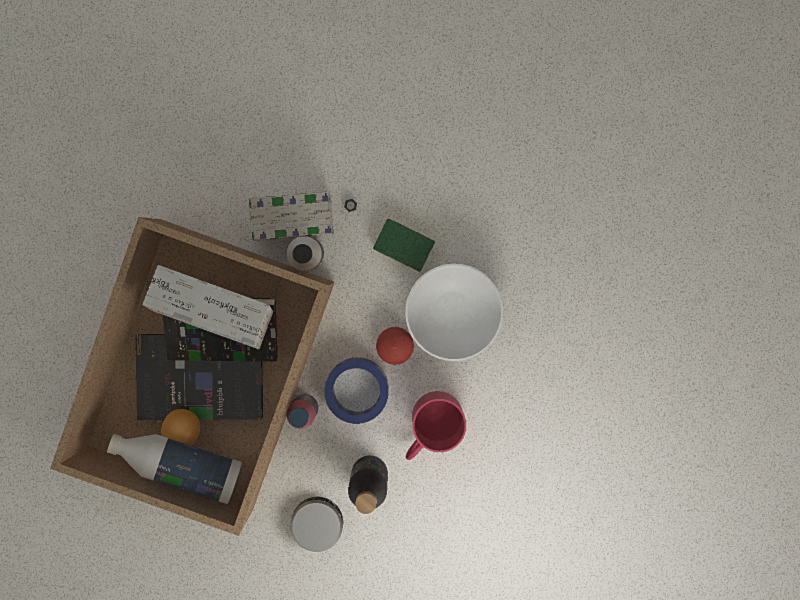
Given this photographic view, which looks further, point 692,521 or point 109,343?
point 692,521

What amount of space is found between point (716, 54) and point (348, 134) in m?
0.607

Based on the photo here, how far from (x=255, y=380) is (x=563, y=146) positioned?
0.625 metres

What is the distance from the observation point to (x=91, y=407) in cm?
189.8

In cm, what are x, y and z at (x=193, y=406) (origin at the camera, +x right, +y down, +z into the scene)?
(-33.3, 17.2, 195.8)

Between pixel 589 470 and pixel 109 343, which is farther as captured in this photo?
pixel 589 470

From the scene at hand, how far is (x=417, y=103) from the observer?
6.430 ft

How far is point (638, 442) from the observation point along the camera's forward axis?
1987 millimetres

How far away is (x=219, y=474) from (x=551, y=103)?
79.0 cm

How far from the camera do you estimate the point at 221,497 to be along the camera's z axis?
6.131ft

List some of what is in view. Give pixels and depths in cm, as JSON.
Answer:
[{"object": "book", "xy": [195, 385], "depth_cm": 195.6}, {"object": "mug", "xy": [437, 423], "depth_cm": 198.1}]

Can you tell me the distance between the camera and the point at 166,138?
1.962 metres

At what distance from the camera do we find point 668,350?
197.9 cm

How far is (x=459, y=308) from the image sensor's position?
197.2 centimetres

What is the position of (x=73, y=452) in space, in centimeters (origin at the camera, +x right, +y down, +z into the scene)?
(-50.7, 23.7, 188.4)

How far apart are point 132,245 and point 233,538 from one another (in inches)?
20.68

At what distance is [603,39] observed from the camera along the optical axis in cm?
195.5
